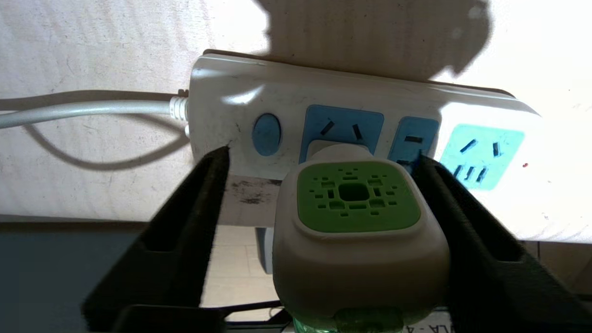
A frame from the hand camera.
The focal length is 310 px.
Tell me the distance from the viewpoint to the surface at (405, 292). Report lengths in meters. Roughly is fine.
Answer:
Roughly 0.08 meters.
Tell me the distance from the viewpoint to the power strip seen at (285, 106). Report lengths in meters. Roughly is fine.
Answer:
Roughly 0.14 meters.
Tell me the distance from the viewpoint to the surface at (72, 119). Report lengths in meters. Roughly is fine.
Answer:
Roughly 0.17 meters.
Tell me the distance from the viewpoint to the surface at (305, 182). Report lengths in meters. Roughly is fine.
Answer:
Roughly 0.09 meters.
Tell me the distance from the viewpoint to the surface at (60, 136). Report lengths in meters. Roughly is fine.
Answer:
Roughly 0.18 meters.
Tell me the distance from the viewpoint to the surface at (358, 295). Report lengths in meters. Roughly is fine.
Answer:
Roughly 0.07 meters.
